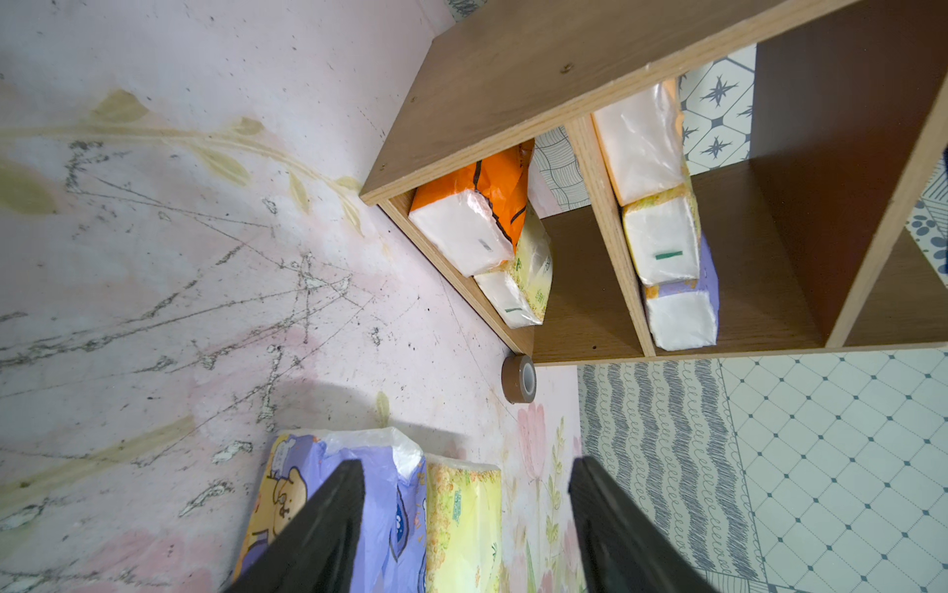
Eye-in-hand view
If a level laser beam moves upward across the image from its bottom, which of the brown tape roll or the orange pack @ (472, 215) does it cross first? the brown tape roll
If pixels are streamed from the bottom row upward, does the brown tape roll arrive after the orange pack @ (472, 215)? no
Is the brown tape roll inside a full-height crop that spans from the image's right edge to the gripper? yes
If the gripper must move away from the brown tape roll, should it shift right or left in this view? left
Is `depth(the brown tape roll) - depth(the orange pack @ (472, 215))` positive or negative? positive
